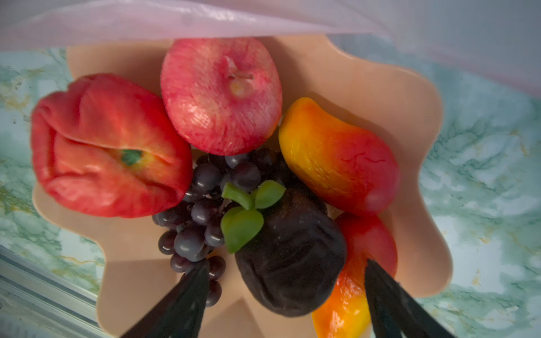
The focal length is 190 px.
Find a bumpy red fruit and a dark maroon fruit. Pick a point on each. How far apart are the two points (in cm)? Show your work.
Bumpy red fruit: pixel (108, 147), depth ≈ 8.1 cm
Dark maroon fruit: pixel (293, 264), depth ≈ 8.6 cm
Difference across the image ≈ 9.4 cm
Depth difference = 8.6 − 8.1 = 0.5 cm
Straight-line distance = √(difference across the image² + depth difference²) = √(9.4² + 0.5²) = 9.4 cm
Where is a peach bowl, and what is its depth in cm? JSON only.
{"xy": [381, 88], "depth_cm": 10.0}
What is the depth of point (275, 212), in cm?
8.9
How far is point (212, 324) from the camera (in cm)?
16.3
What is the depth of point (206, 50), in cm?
7.7
